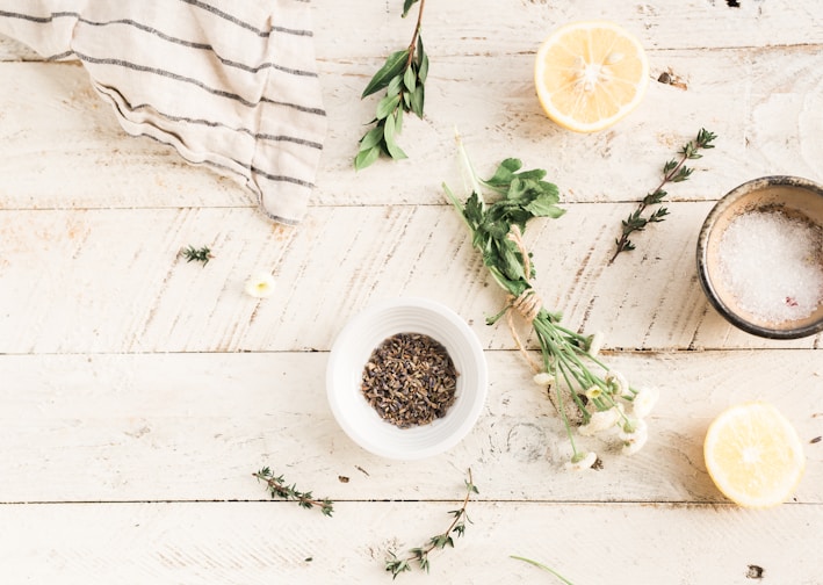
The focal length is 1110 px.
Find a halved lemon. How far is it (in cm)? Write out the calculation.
Position in the image: (590, 74)
Edge pixels: (540, 101), (642, 48)
Apparent size = √((642 - 540)² + (101 - 48)²) = 115 px
True size ≈ 6.5 cm
Depth = focal length · true size / apparent size = 1110 · 6.5 / 115 = 62.7 cm
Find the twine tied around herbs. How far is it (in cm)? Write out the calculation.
Position in the image: (524, 301)
Edge pixels: (519, 228), (535, 373)
Apparent size = √((535 - 519)² + (373 - 228)²) = 146 px
True size ≈ 8.3 cm
Depth = focal length · true size / apparent size = 1110 · 8.3 / 146 = 63.1 cm
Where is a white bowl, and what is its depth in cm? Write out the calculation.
Position in the image: (360, 354)
Edge pixels: (366, 449), (445, 307)
Apparent size = √((445 - 366)² + (449 - 307)²) = 162 px
True size ≈ 9.3 cm
Depth = focal length · true size / apparent size = 1110 · 9.3 / 162 = 63.7 cm
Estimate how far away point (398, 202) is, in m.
0.661
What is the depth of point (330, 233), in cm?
66.1
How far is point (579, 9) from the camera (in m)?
0.658
